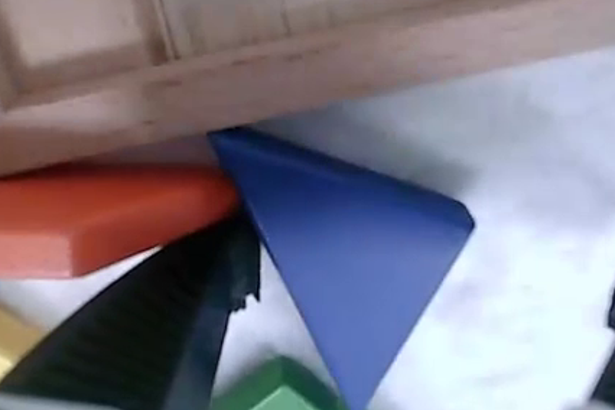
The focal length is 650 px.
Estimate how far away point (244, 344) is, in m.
0.13
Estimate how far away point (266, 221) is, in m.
0.11
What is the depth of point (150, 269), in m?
0.10
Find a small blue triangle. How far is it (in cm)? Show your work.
Position in the image: (363, 243)
Opposite edges: (281, 276), (440, 193)
Size in the image = √((440 − 281)² + (276 − 193)²) = 179 px
True size ≈ 3.2 cm
Depth = focal length × true size ÷ size in the image = 650 × 3.2 ÷ 179 = 11.6 cm
